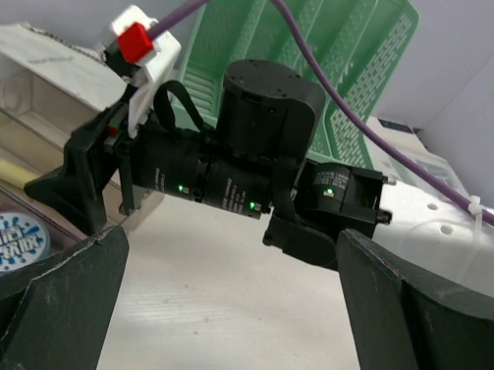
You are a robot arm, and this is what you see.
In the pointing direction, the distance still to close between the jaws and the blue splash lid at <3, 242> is 3.4 inches.
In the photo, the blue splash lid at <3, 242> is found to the left of the gripper.
